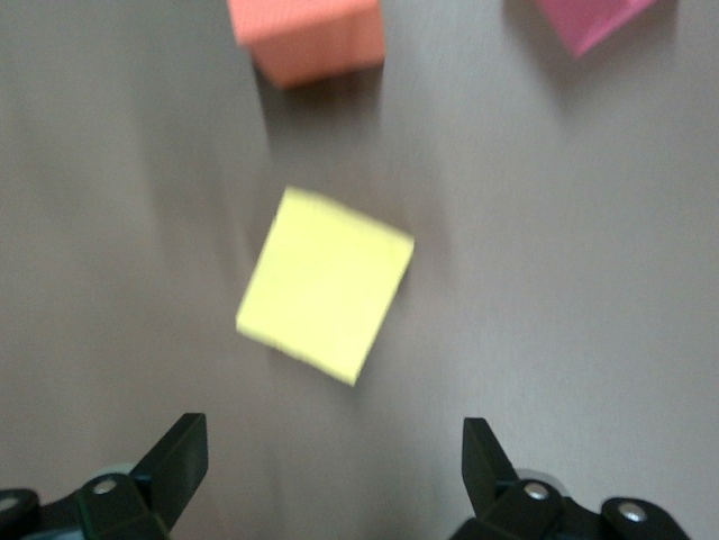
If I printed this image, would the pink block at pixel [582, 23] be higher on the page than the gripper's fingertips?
yes
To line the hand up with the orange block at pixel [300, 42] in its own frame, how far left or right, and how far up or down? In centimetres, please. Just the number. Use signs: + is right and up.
[-1.7, 16.0]
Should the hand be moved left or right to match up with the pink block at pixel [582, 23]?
right
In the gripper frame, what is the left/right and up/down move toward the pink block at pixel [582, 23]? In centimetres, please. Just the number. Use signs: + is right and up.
[11.1, 17.4]
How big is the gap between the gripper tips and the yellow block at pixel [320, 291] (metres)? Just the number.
0.059
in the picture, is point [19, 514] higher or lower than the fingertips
lower
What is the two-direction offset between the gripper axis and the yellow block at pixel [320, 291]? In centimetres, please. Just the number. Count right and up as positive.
[-0.8, 5.3]
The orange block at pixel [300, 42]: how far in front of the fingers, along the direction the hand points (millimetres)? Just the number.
36
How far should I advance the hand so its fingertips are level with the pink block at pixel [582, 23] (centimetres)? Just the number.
4.9
